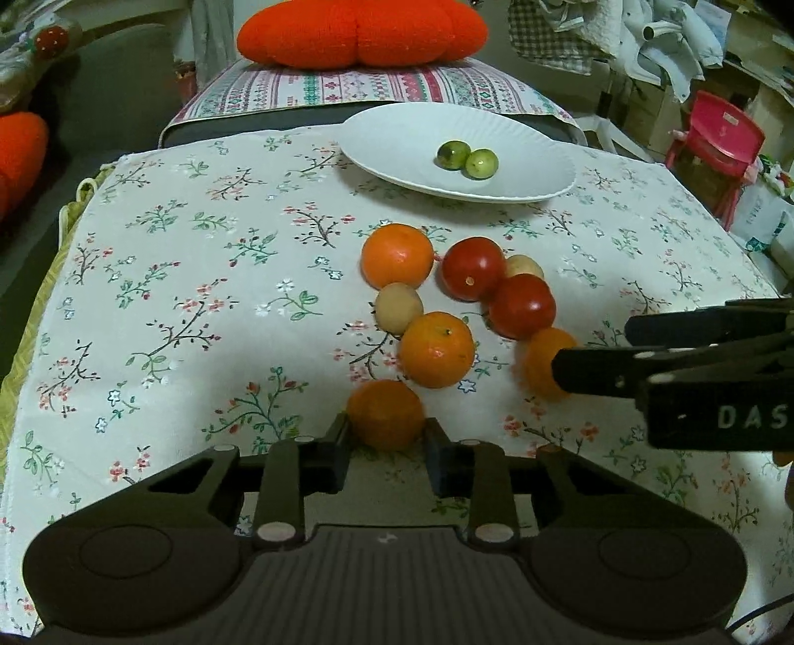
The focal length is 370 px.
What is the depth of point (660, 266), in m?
0.266
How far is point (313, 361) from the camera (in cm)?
19.0
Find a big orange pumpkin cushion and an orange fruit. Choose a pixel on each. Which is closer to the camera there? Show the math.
Big orange pumpkin cushion: at (304, 34), depth ≈ 32.1 cm
Orange fruit: at (436, 346), depth ≈ 17.1 cm
Depths: 17.1 < 32.1
Closer to the camera: orange fruit
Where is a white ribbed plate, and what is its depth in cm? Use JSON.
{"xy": [395, 140], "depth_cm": 32.3}
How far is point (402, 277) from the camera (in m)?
0.209
